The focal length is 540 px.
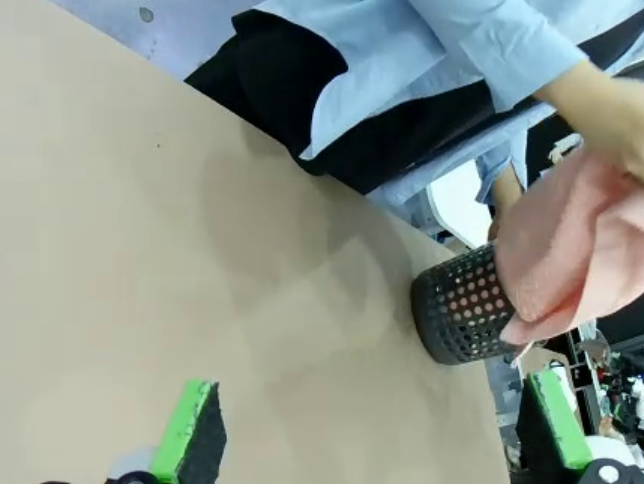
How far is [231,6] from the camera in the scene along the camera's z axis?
2534 mm

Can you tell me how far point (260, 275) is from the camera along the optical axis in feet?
2.077

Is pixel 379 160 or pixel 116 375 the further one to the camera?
pixel 379 160

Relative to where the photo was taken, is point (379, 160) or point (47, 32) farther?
point (379, 160)

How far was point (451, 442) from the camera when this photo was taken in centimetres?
91.8

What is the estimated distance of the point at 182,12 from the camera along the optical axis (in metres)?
2.179

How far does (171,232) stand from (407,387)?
0.488m

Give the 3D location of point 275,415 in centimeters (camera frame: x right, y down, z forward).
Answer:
(-5.2, 18.7, 56.8)

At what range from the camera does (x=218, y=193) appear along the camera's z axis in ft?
2.014

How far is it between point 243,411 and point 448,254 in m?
0.820

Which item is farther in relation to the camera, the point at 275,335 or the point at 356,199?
the point at 356,199

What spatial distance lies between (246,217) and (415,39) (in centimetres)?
29.4

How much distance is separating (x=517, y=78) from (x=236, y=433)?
0.449 meters

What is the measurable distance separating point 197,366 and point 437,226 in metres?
1.113

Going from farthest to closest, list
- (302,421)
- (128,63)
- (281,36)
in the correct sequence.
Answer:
(281,36) → (302,421) → (128,63)

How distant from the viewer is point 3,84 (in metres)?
0.402

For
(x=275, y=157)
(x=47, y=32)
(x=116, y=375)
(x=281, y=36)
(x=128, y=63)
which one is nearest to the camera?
(x=116, y=375)

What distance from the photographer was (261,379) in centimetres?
57.0

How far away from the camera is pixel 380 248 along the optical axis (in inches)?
36.72

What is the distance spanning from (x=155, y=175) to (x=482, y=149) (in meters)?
0.584

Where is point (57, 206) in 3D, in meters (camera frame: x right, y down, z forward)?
(-0.224, -0.029, 0.423)

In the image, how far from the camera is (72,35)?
1.591ft

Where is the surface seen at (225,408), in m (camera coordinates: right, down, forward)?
(-0.096, 0.161, 0.510)
